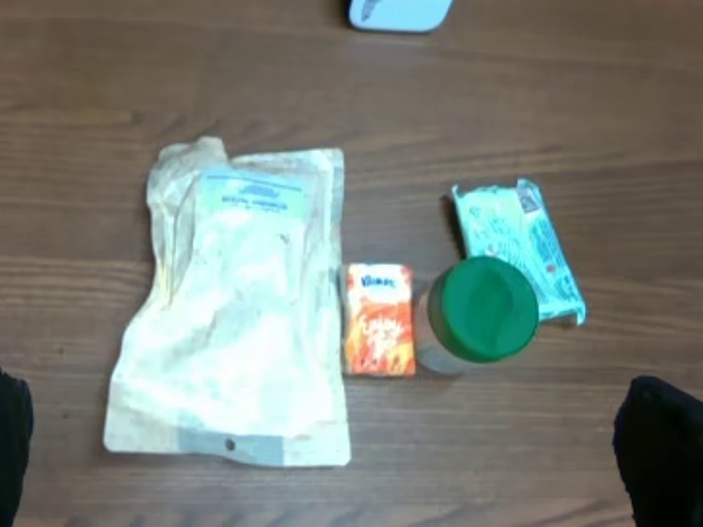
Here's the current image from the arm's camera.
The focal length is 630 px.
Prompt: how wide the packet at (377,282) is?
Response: That'd be about 4.7 cm.

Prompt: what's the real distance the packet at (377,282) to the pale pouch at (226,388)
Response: It's about 12.4 cm.

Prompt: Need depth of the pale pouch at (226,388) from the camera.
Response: Somewhere near 40.3 cm.

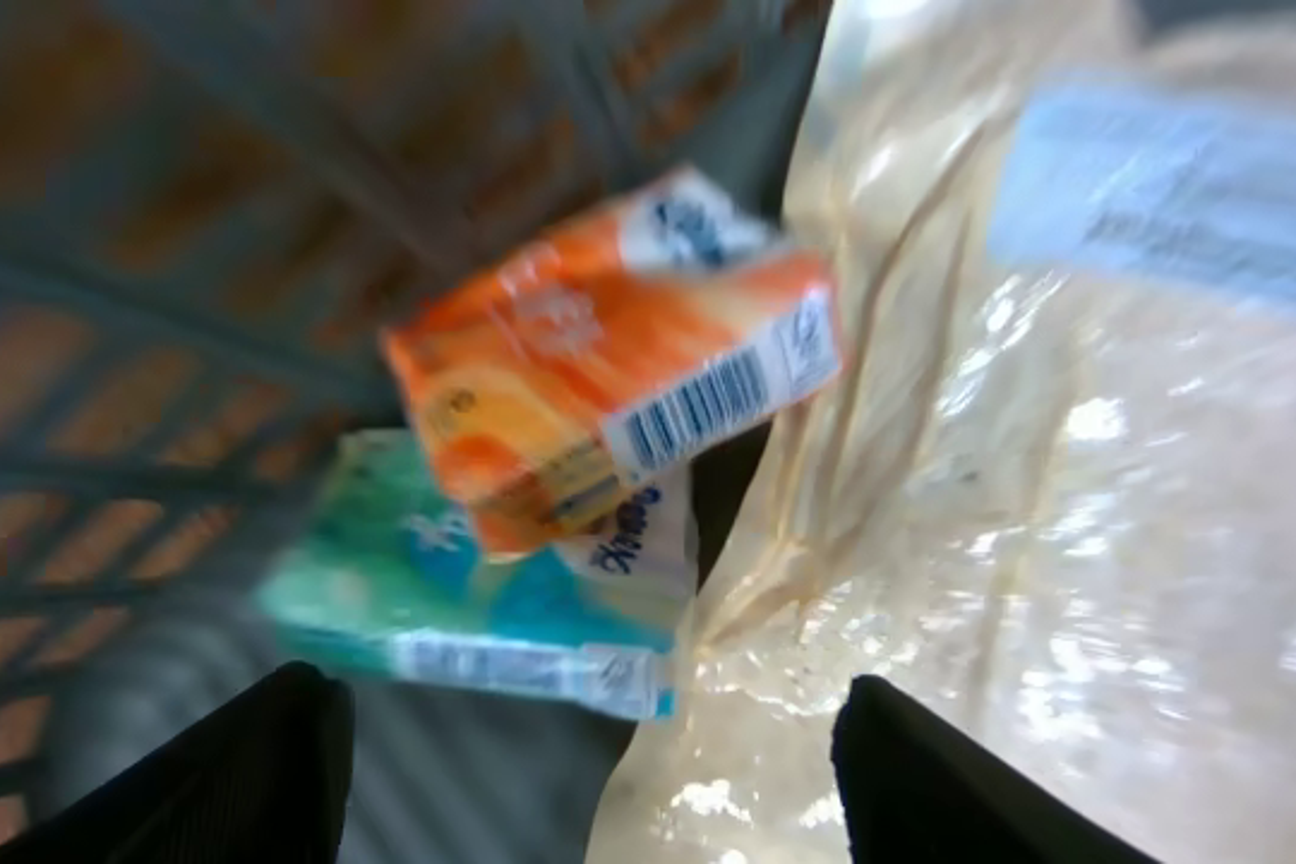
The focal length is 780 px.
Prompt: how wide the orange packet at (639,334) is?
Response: That'd be about 5.0 cm.

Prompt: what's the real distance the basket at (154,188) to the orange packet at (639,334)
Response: It's about 7.3 cm.

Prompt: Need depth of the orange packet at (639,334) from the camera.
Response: Somewhere near 13.1 cm.

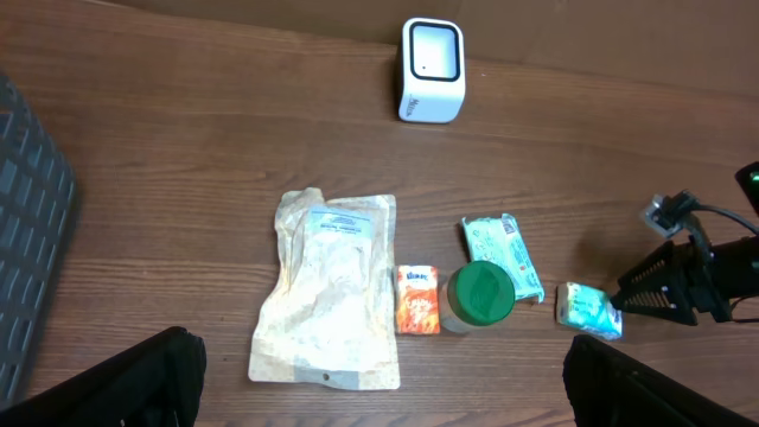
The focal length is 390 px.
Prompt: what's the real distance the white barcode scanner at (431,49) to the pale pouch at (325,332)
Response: It's about 39.4 cm.

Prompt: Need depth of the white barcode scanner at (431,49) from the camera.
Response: Somewhere near 52.9 cm.

